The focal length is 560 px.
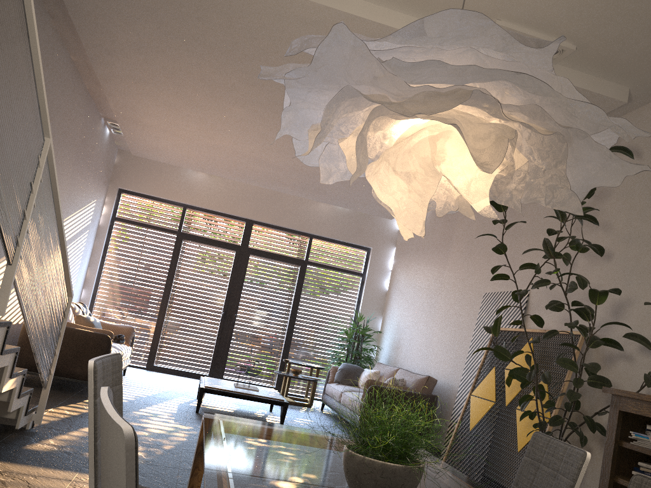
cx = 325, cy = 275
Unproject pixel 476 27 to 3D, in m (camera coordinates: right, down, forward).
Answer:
(0.34, -0.56, 1.26)

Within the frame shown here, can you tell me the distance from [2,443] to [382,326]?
7184mm

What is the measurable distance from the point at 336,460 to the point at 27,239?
2224mm

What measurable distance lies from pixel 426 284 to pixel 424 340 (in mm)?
903

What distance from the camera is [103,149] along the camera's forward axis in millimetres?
8489

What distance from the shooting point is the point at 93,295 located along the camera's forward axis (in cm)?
938

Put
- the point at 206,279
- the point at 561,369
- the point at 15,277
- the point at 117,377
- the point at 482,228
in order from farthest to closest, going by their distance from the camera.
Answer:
the point at 206,279, the point at 482,228, the point at 561,369, the point at 15,277, the point at 117,377

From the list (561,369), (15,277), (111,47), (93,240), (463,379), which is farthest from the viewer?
(93,240)

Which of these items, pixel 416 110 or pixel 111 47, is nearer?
pixel 416 110

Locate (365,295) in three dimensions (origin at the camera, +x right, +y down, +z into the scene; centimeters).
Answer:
(74, 37, 1027)

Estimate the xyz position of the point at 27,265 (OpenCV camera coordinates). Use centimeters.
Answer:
(-170, -6, 321)

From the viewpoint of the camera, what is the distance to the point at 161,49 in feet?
17.1

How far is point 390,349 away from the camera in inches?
374

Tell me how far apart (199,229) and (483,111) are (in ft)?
28.7

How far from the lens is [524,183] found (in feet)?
5.82

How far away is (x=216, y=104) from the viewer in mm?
6286

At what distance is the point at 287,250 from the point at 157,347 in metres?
2.81

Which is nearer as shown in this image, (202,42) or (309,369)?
(202,42)

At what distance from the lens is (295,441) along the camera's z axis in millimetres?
2129

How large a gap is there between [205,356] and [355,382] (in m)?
2.88

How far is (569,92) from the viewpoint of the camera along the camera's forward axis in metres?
1.41

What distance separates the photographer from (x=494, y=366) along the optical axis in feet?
19.1

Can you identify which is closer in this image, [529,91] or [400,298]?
[529,91]
